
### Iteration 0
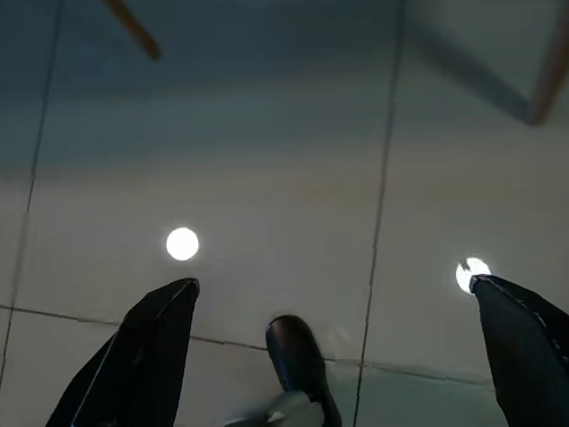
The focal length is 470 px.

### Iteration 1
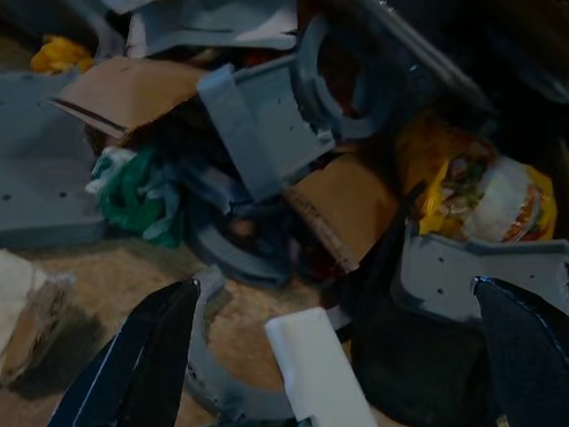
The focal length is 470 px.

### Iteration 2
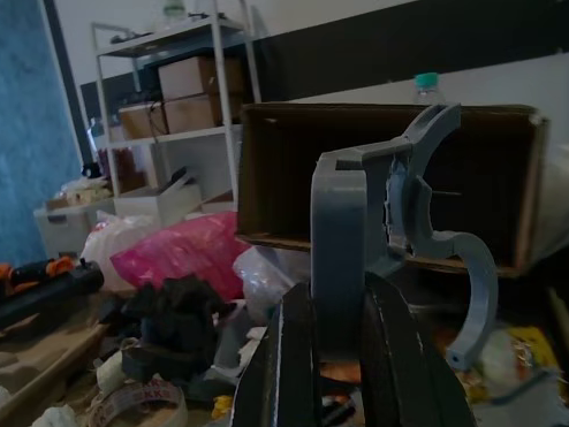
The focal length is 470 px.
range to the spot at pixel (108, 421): 40.8 cm.
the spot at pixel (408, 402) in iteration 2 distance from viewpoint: 6.7 cm.
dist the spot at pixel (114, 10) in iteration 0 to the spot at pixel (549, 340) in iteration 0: 77.2 cm.
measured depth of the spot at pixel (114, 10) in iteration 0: 70.9 cm.
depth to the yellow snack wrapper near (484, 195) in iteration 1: 22.6 cm.
